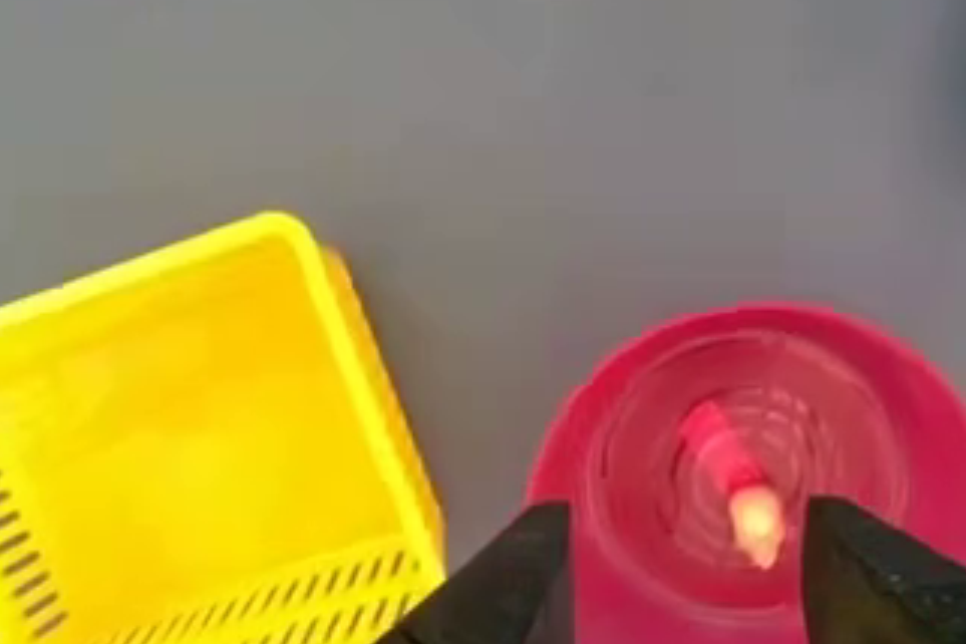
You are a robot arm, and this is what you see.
Question: Which half of the picture would contain the part of the pink bowl seen at (768, 510), left or right, after a flip that keeps the left and right edges where they are?
Answer: Right

Question: Which way does the yellow tray seen at (109, 470) travel if it's shoved outward, away from the photo's middle, left or right?
Answer: Left

